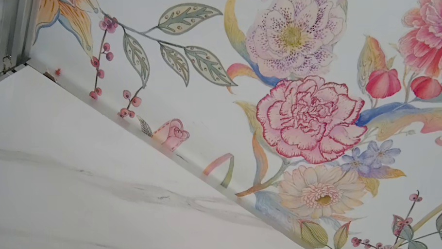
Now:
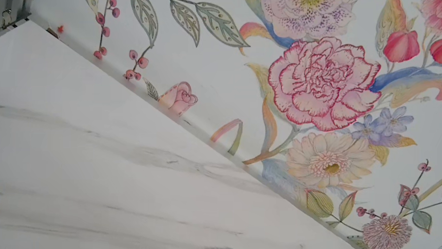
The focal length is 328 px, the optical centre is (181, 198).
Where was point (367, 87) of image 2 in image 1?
[353, 122]
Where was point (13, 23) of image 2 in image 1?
[13, 68]
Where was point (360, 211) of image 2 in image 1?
[355, 242]
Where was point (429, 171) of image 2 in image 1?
[420, 202]
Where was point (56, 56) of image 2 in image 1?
[52, 98]
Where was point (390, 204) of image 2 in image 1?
[385, 235]
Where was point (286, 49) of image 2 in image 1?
[272, 88]
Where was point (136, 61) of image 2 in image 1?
[129, 100]
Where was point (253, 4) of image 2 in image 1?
[239, 47]
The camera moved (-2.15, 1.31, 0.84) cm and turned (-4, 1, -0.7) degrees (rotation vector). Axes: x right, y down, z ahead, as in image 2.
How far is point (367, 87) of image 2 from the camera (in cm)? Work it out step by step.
Match in image 1: (353, 122)
Lens distortion: small, but non-square pixels can throw off triangulation
Depth ≈ 47.4 cm
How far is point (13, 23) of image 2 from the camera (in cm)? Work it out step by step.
Match in image 1: (13, 68)
Lens distortion: small, but non-square pixels can throw off triangulation
Depth ≈ 49.8 cm
